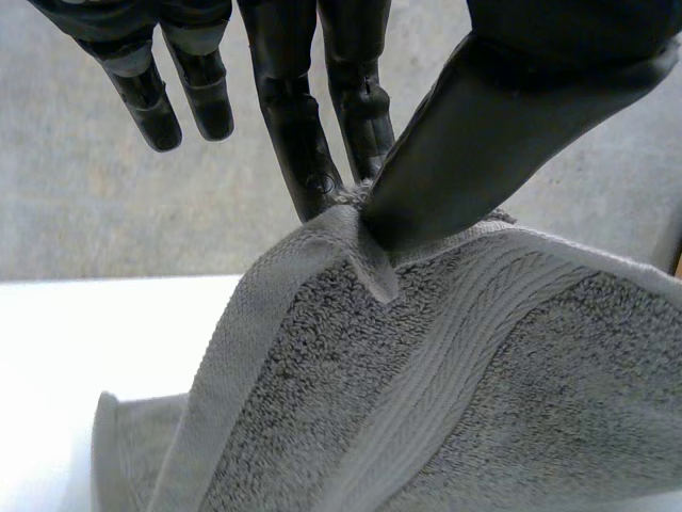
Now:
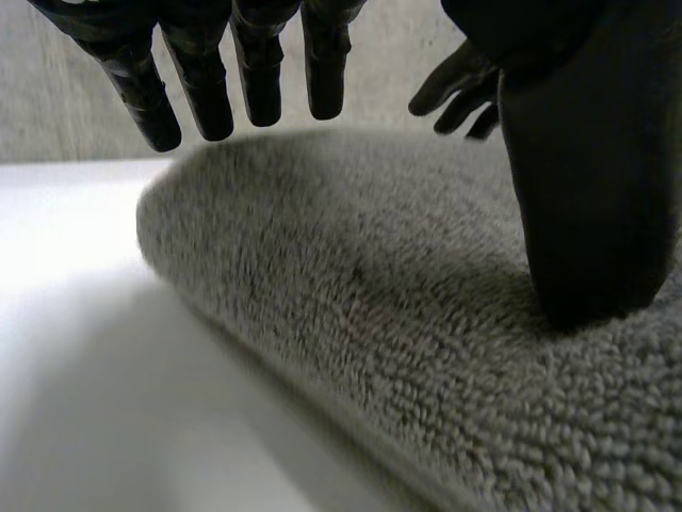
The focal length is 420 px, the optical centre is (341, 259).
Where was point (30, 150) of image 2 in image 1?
[282, 208]
